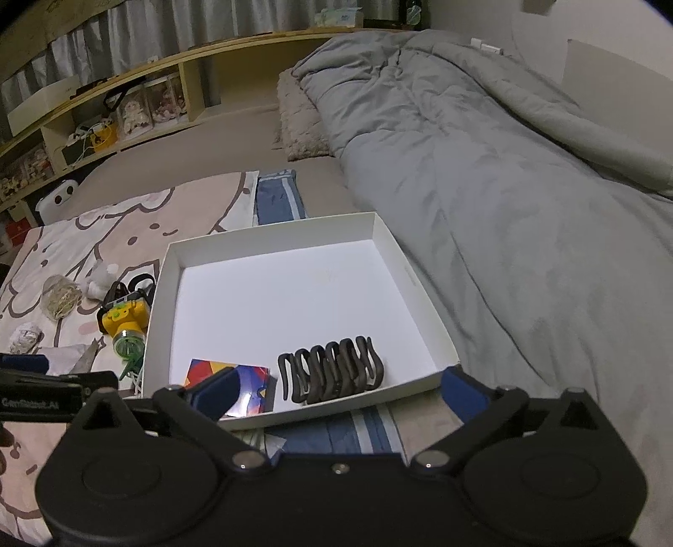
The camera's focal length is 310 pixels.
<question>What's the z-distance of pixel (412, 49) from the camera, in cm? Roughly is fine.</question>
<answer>67</answer>
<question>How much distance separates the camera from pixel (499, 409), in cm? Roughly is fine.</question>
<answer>7</answer>
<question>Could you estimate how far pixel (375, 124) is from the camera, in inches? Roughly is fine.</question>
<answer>22</answer>
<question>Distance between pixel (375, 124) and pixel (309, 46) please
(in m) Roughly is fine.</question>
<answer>0.88</answer>
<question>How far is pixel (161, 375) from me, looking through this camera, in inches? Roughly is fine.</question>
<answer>12</answer>
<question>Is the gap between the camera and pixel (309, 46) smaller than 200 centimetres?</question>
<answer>Yes</answer>
